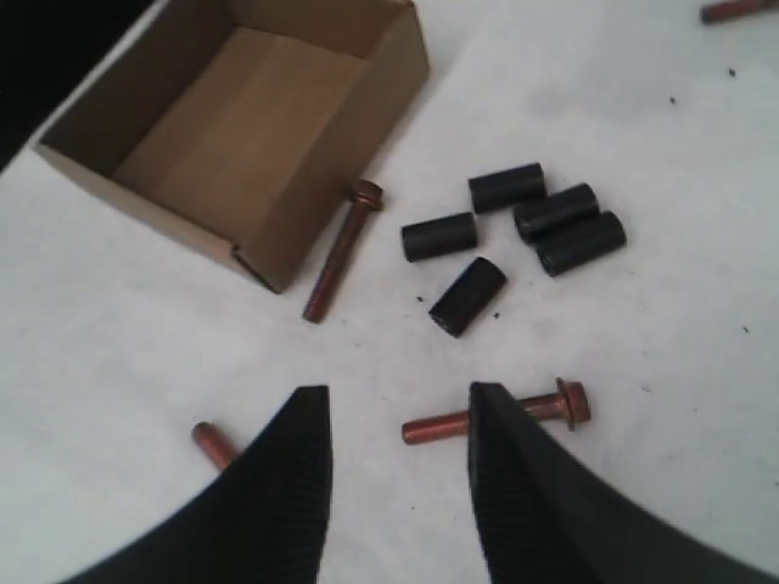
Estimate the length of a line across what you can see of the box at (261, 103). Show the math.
Real size ≈ 15.2 cm
Edge pixels: (146, 29), (365, 170)
Size in pixels = √((365 - 146)² + (170 - 29)²) = 260 px
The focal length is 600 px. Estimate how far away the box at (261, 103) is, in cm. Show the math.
Distance = focal length · real size / size in pixels = 600 · 15.2 / 260 = 35.1 cm
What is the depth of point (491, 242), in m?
0.295
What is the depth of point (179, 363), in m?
0.303
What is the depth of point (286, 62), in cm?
38.5
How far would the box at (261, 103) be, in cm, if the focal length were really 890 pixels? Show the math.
Distance = focal length · real size / size in pixels = 890 · 15.2 / 260 = 52.0 cm
